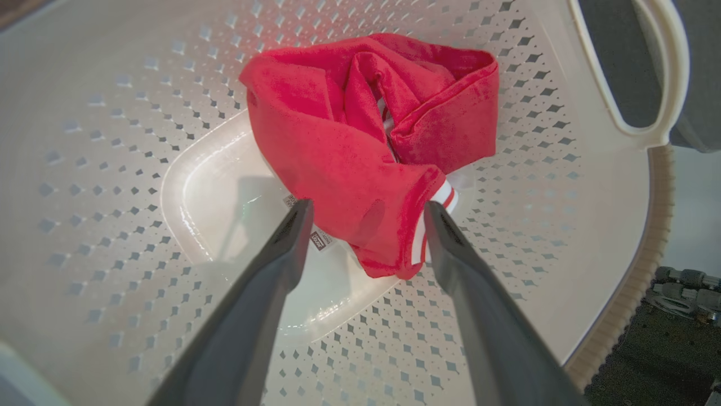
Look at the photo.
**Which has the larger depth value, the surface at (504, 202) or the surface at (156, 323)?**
The surface at (504, 202).

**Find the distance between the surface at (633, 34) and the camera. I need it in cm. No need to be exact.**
14 cm.

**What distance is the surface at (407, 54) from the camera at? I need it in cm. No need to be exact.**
19 cm.

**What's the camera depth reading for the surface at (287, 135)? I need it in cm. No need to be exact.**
15 cm.

